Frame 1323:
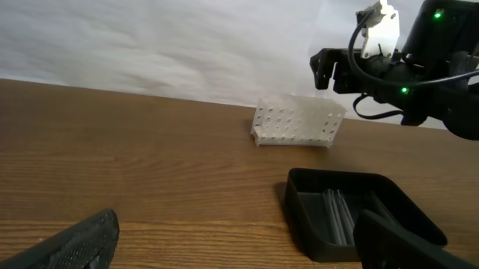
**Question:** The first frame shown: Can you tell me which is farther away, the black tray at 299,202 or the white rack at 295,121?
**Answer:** The white rack lies farther out.

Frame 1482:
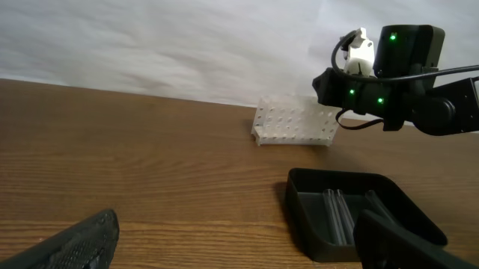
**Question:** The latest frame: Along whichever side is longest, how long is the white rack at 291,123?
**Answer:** 169 millimeters, roughly.

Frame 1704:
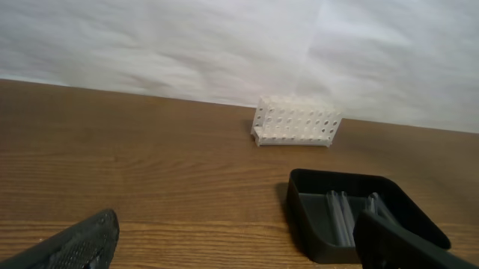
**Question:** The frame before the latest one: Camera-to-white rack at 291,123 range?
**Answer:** Close to 495 millimeters.

